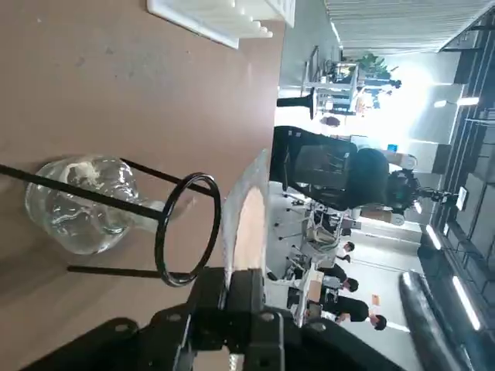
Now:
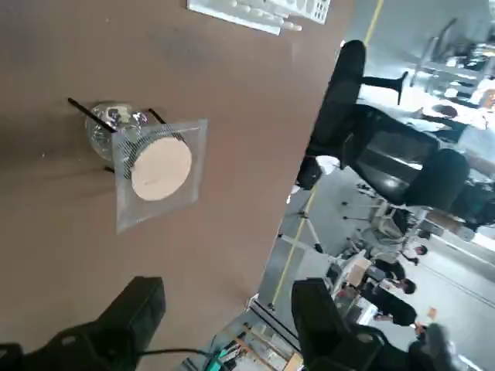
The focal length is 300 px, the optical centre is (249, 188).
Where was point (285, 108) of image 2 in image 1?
[250, 133]
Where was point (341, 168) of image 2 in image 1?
[284, 188]
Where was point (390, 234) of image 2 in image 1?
[325, 241]
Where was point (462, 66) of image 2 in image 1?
[331, 82]
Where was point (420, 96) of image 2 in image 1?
hidden
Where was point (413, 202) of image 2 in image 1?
[354, 204]
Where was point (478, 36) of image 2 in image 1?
[334, 59]
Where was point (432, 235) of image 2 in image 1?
[352, 230]
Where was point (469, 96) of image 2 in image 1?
[345, 105]
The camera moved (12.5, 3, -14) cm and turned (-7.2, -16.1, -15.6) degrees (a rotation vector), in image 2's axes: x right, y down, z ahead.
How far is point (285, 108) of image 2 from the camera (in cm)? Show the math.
Match in image 1: (250, 133)
Lens distortion: small
Corrected for the turn = (250, 133) rotated by (7.2, 16.1, 15.6) degrees = (359, 104)
Parallax in x = 359 - 285 = 74 px
Pixels from centre = 359 - 249 = 110 px
Depth = (focal length × move right - pixels from centre × move ahead) / parallax = (300 × 12.5 - 110 × (-14)) / 74 = (3750 - (-1540)) / 74 = 5290 / 74 = 71.5 cm
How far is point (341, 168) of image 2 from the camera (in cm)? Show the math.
Match in image 1: (284, 188)
Lens distortion: small
Corrected for the turn = (284, 188) rotated by (7.2, 16.1, 15.6) degrees = (378, 171)
Parallax in x = 378 - 341 = 37 px
Pixels from centre = 378 - 249 = 129 px
Depth = (focal length × move right - pixels from centre × move ahead) / parallax = (300 × 12.5 - 129 × (-14)) / 37 = (3750 - (-1806)) / 37 = 5556 / 37 = 150.2 cm
